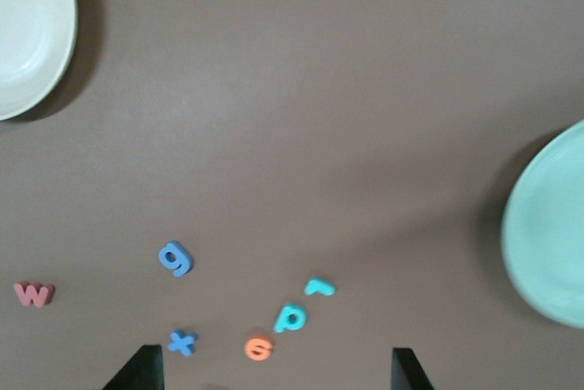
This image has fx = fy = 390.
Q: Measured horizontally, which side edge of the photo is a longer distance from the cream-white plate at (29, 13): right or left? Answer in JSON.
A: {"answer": "right"}
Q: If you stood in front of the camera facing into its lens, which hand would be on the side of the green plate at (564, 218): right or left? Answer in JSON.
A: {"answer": "left"}
